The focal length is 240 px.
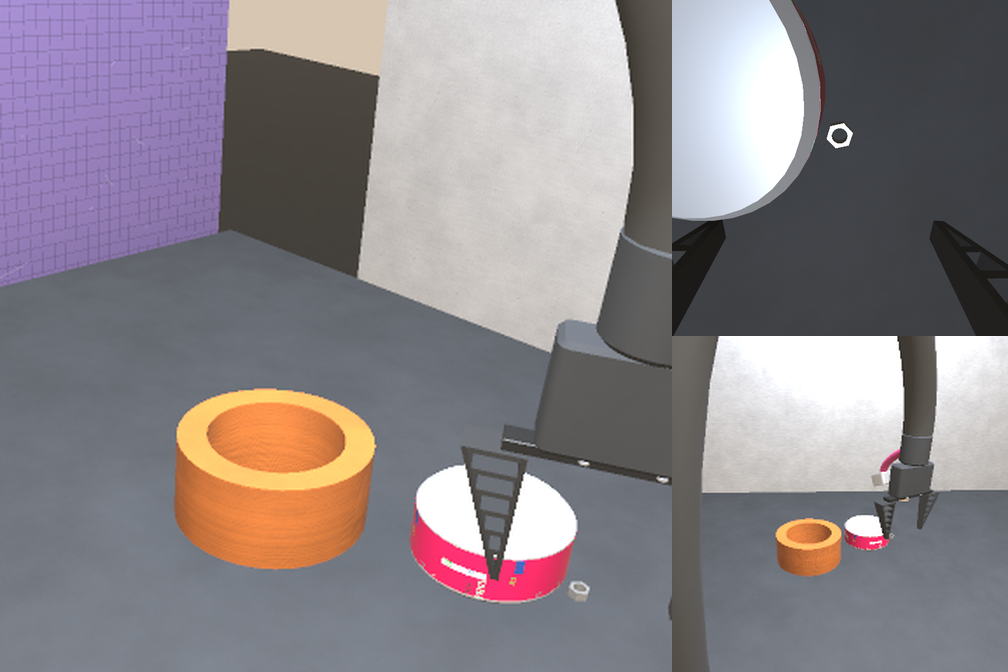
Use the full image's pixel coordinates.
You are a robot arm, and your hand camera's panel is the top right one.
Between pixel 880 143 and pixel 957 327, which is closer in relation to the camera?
pixel 880 143

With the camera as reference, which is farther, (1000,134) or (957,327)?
(957,327)

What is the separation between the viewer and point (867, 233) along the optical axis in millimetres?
124

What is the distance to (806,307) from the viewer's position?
0.147 metres

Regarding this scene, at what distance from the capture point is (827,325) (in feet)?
0.504

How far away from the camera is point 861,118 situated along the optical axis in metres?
0.100

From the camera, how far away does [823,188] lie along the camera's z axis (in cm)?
11.3

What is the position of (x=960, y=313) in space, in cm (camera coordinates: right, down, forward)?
(7.7, 9.2, 14.9)

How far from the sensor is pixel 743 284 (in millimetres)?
139

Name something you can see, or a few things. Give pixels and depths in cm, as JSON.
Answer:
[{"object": "can", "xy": [740, 104], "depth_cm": 6.3}, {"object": "nut", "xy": [841, 142], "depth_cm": 10.1}]

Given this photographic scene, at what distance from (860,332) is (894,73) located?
0.526ft

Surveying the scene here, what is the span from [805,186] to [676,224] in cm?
7.1

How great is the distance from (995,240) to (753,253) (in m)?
0.131

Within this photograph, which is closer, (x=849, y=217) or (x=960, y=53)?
(x=960, y=53)

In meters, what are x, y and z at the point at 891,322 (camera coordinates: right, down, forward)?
(0.034, 0.100, 0.153)

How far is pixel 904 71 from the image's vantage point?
3.64 inches

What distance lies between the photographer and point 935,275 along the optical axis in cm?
13.6

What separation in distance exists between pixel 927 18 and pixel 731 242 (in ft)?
0.446
